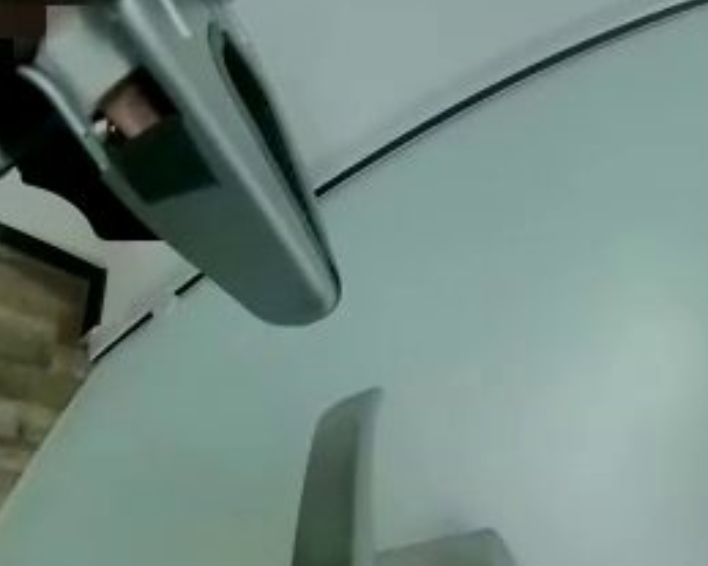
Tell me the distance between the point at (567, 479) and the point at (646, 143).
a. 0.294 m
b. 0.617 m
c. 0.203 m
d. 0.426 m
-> d. 0.426 m
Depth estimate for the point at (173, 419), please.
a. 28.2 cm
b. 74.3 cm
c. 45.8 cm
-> b. 74.3 cm
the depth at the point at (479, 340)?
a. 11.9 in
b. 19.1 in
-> b. 19.1 in
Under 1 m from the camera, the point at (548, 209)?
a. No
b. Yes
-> b. Yes
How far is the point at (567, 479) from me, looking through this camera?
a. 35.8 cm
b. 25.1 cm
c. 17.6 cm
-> a. 35.8 cm
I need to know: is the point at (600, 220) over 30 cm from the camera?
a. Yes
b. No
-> a. Yes
